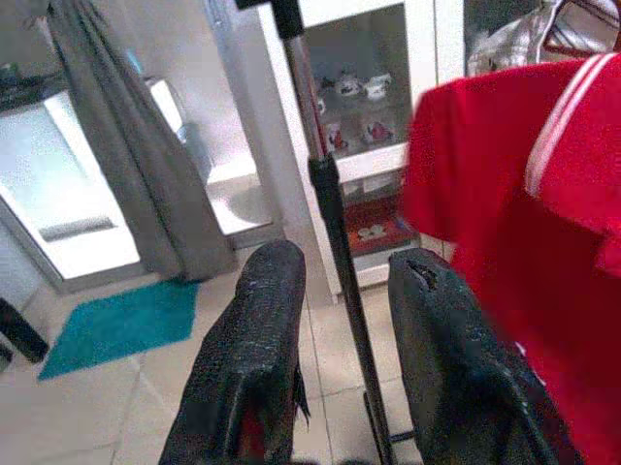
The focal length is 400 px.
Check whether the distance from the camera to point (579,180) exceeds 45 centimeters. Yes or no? No
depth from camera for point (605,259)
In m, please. 0.246 meters
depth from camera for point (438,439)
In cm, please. 6.9 centimeters
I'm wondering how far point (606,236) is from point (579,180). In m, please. 0.039 meters
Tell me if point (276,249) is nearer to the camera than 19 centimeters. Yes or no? Yes
